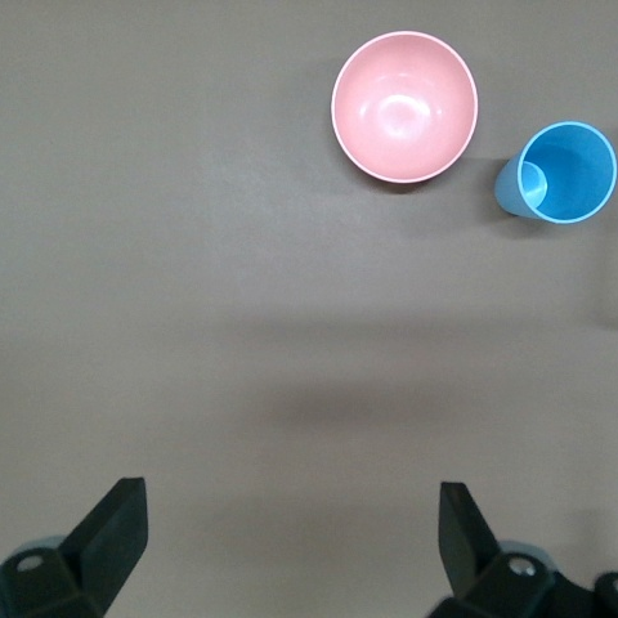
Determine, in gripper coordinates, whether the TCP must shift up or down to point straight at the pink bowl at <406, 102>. up
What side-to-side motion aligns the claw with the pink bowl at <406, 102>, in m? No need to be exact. 0.09 m right
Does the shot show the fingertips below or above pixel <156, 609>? above
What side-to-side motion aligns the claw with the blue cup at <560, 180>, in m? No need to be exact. 0.24 m right
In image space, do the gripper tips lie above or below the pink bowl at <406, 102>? below
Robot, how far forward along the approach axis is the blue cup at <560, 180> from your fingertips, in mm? 346 mm
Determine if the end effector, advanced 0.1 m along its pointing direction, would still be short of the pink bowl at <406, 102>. yep
